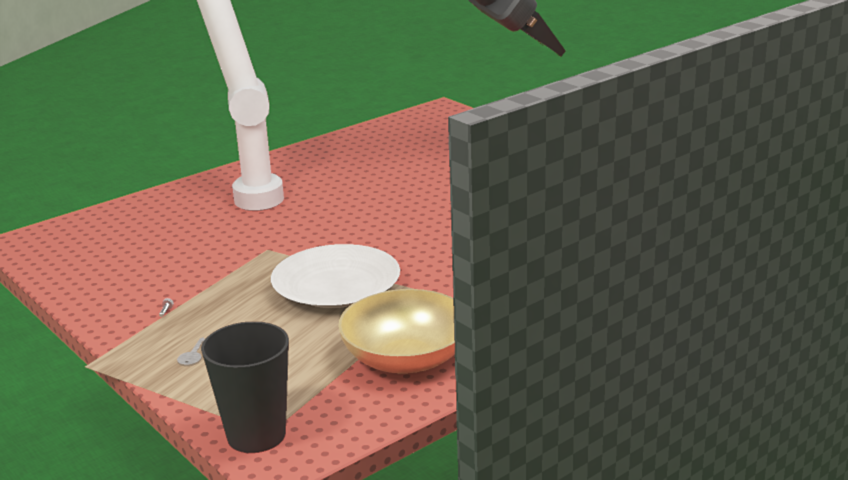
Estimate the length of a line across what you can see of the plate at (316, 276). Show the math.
True size: about 16.5 cm
Opposite edges: (271, 276), (398, 276)
Apparent size = 398 - 271 = 127 px
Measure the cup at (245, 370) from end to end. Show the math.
True size: about 13.4 cm
Opposite edges: (245, 322), (245, 452)
Apparent size = 452 - 322 = 130 px
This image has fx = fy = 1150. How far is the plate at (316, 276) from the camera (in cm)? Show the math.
Distance = focal length * true size / apparent size = 1150 * 16.5 / 127 = 149.4 cm
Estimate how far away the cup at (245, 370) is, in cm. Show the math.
Distance = focal length * true size / apparent size = 1150 * 13.4 / 130 = 118.5 cm
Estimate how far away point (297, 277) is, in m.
1.51
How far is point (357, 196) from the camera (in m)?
1.76
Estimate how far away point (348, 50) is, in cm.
457.8
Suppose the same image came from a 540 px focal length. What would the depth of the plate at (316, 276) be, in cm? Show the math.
Distance = focal length * true size / apparent size = 540 * 16.5 / 127 = 70.2 cm
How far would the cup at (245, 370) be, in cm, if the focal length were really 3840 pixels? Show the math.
Distance = focal length * true size / apparent size = 3840 * 13.4 / 130 = 395.8 cm
